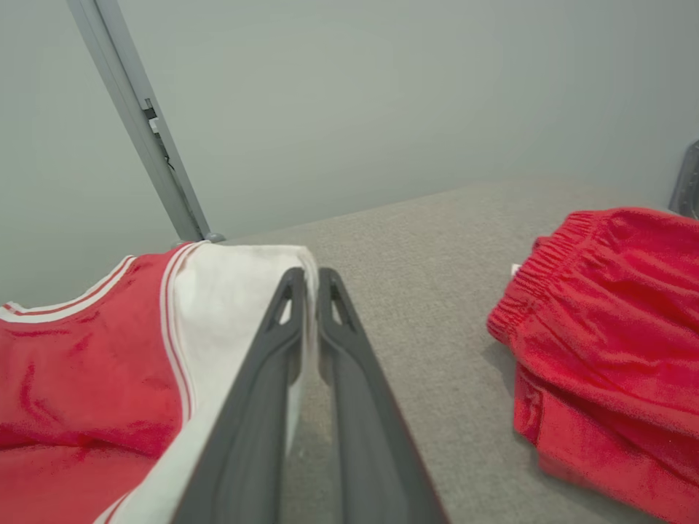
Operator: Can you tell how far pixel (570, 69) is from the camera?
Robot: 61.9 cm.
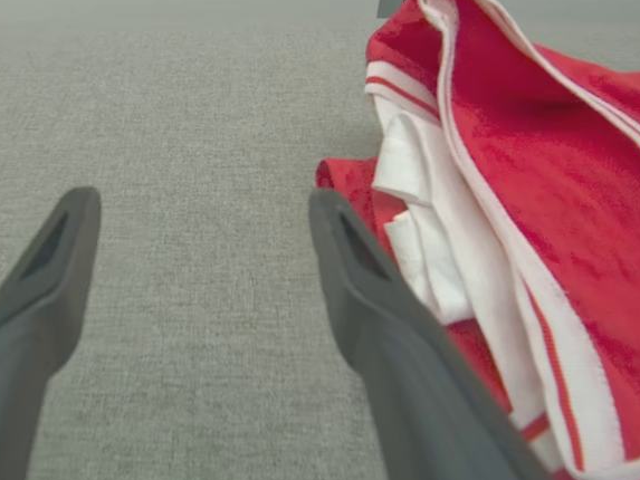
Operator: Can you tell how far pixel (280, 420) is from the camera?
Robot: 16.6 cm.
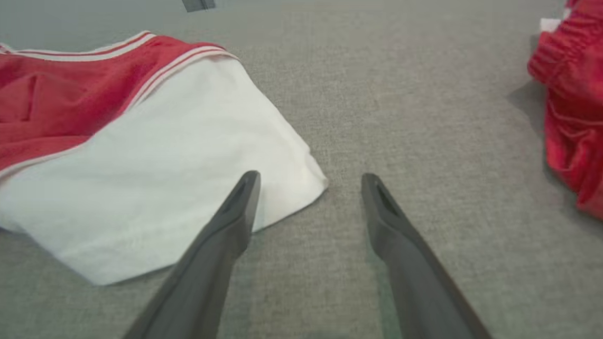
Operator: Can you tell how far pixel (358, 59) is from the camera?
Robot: 16.6 cm.
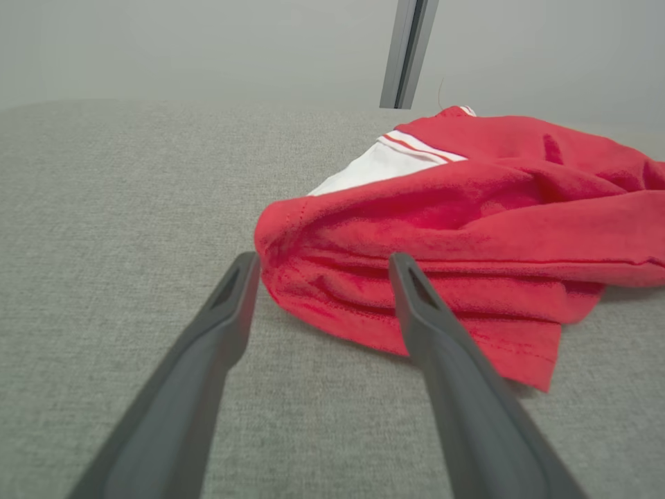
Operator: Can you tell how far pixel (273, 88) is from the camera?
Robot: 62.0 cm.
